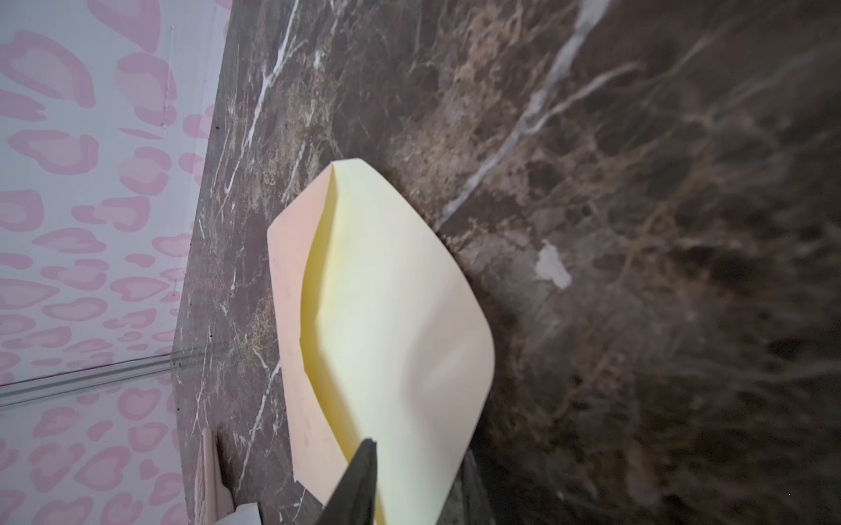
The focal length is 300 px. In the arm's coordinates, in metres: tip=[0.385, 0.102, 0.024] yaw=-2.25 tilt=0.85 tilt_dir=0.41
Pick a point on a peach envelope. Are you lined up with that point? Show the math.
Peach envelope: pixel (386, 345)
Spot straight below the gripper: (442, 412)
Offset right in the picture: about -0.029 m
Offset up in the picture: about 0.015 m
Picture right, in the arm's axes = (cos(yaw), sin(yaw)) = (cos(-2.25), sin(-2.25)) = (-0.628, -0.778)
Picture up, in the arm's axes = (-sin(yaw), cos(yaw)) = (0.778, -0.628)
Move = offset right * picture right + offset up * picture up = -0.029 * (-0.628, -0.778) + 0.015 * (0.778, -0.628) = (0.030, 0.013) m
New position = tip + move = (0.385, 0.102) + (0.030, 0.013) = (0.415, 0.115) m
Length of the move = sqrt(0.030^2 + 0.013^2) = 0.033 m
Lined up (within 0.02 m)? 0.033 >= 0.02, so no
